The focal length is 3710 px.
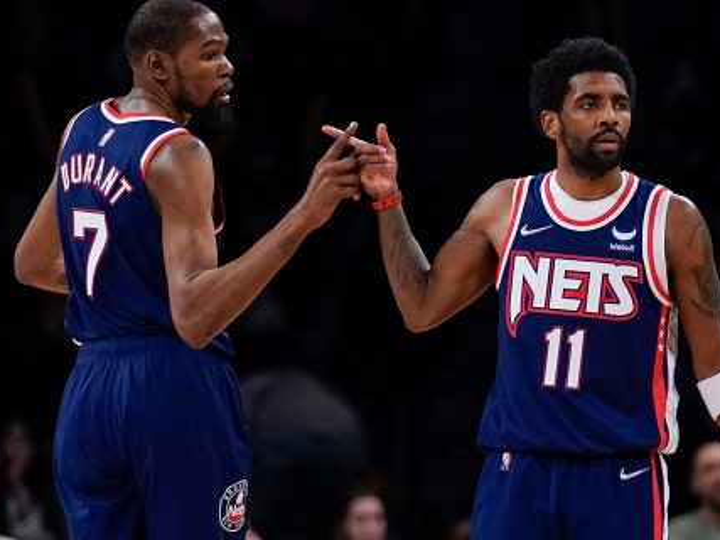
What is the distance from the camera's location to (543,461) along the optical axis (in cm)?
1114

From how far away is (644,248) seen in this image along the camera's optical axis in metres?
11.2

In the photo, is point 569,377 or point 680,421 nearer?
point 569,377

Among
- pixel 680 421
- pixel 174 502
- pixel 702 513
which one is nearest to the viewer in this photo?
pixel 174 502

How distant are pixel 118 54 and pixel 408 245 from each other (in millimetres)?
16266

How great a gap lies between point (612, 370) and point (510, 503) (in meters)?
0.51

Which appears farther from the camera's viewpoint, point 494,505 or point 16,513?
point 16,513

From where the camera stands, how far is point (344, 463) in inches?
669

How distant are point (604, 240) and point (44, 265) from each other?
6.12 ft

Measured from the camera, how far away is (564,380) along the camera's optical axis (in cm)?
1113

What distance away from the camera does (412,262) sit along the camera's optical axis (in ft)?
39.3

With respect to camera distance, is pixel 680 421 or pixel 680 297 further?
pixel 680 421

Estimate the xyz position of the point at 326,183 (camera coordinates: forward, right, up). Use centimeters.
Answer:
(1055, -10, 25)

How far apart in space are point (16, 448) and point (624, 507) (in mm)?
11990

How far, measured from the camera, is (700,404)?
962 inches

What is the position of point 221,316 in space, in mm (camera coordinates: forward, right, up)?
(10094, -376, -126)

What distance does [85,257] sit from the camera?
1070 centimetres

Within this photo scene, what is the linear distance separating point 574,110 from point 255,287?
1.73 metres

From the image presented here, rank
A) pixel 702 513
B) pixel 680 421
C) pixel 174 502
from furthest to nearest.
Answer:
pixel 680 421 > pixel 702 513 > pixel 174 502

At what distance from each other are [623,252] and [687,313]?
27 cm

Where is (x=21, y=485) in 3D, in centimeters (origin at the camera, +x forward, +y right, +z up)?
(2241, -204, -130)

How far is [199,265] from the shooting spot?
10156 millimetres

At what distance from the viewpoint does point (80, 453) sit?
1055cm
